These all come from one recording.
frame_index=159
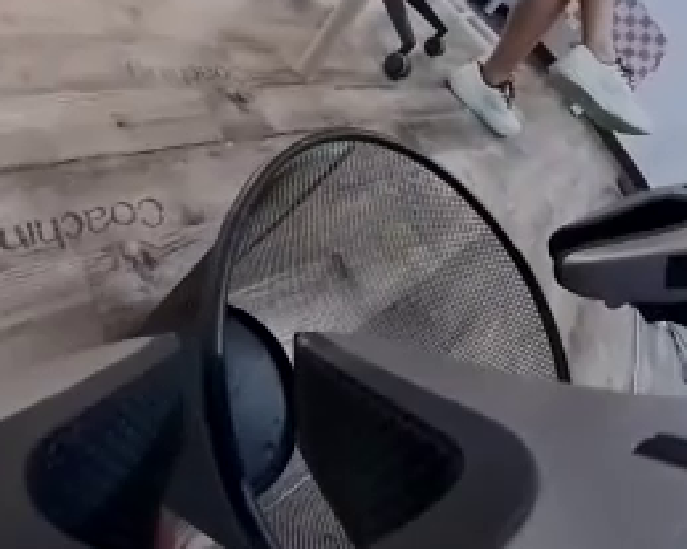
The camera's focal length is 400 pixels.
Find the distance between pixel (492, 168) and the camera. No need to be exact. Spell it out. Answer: one thousand sixty-two millimetres
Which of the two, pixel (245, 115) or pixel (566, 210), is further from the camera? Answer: pixel (566, 210)
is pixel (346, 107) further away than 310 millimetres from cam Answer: yep
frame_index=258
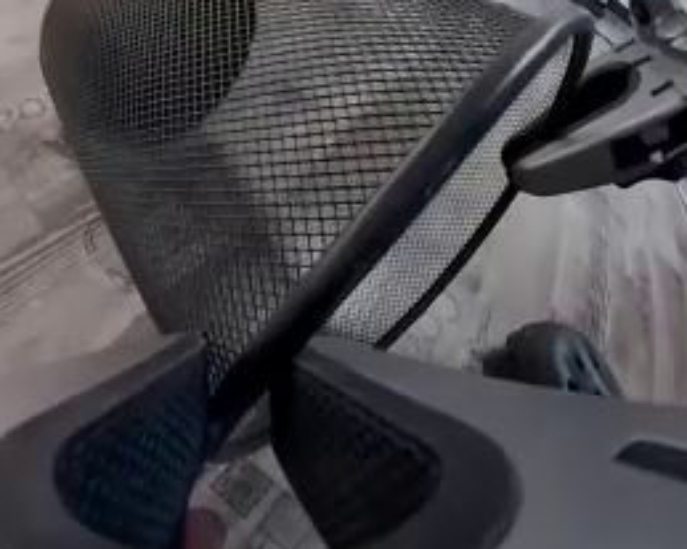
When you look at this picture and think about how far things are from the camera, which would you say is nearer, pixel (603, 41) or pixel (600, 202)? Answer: pixel (600, 202)
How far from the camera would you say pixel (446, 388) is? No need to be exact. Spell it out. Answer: ninety-two millimetres
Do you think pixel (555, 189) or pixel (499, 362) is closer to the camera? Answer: pixel (555, 189)
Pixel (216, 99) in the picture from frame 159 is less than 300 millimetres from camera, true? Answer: nope
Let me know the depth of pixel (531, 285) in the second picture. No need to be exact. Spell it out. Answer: four hundred fifty-six millimetres
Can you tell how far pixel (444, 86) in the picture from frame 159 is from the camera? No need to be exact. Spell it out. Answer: one thousand one hundred twenty-three millimetres
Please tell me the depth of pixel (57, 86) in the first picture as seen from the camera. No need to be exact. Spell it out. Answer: three hundred forty-eight millimetres
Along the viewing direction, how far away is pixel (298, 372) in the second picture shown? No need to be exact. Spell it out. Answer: ninety-nine millimetres
